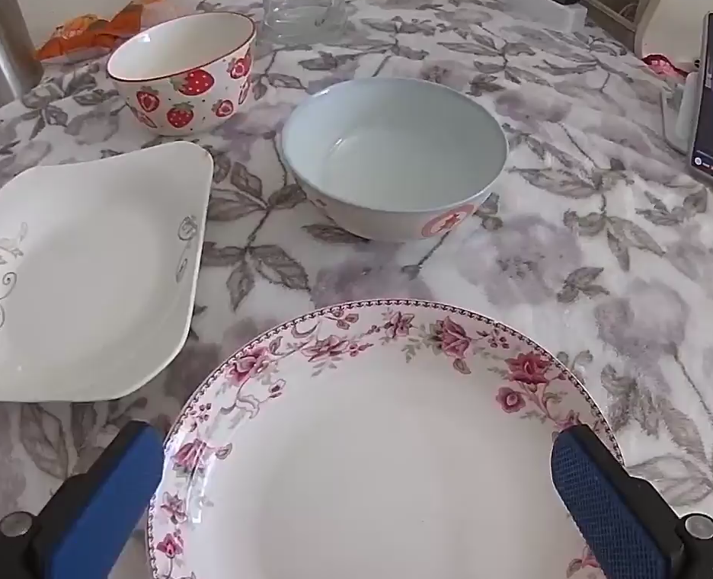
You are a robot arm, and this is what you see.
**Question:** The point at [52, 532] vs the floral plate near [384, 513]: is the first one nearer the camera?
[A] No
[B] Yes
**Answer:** B

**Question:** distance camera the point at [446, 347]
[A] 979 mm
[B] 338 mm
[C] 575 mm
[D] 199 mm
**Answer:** D

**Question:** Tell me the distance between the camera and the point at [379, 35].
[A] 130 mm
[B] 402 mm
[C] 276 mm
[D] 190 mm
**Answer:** B

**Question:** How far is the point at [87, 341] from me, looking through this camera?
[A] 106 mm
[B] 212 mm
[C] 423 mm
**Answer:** B

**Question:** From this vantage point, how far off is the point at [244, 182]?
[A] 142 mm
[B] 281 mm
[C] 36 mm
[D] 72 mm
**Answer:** B

